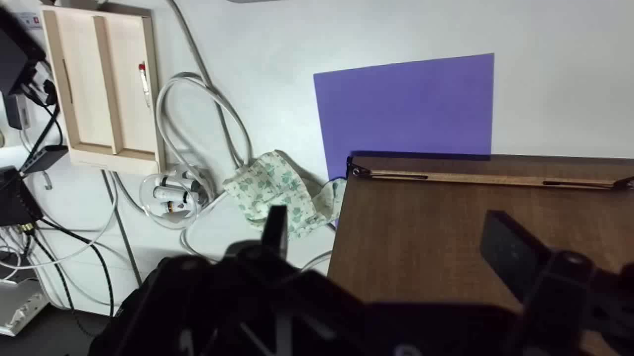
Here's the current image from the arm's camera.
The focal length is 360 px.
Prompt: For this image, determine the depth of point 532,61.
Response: About 49.0 cm

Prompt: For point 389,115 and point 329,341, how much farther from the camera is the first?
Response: About 48.5 cm

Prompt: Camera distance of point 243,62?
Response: About 58.8 cm

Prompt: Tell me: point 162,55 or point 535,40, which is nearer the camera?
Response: Point 535,40

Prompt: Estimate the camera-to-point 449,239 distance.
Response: About 47.6 cm

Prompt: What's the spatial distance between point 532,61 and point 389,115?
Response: About 20.2 cm

